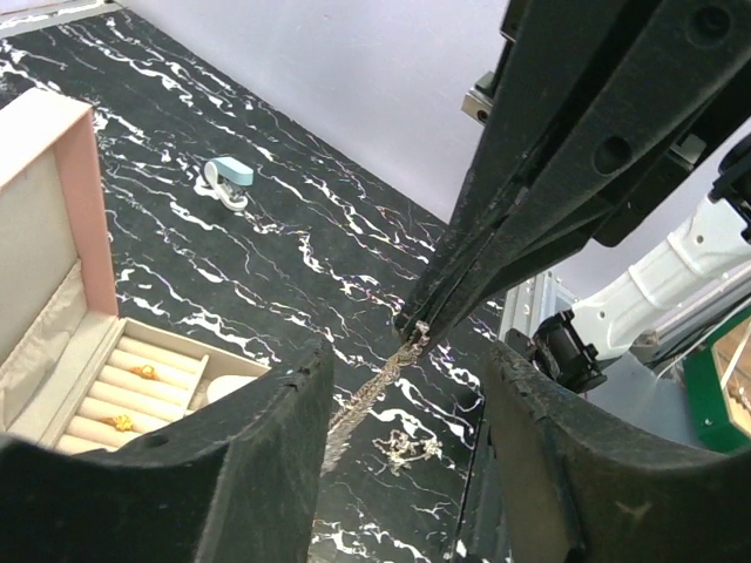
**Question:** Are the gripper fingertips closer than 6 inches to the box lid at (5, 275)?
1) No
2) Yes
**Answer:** 1

